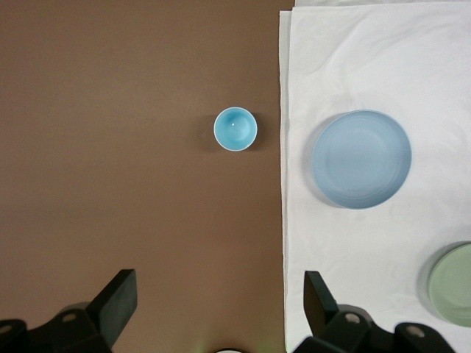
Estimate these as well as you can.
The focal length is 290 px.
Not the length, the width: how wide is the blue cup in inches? 3.3 inches.
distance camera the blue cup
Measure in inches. 22.7 inches.
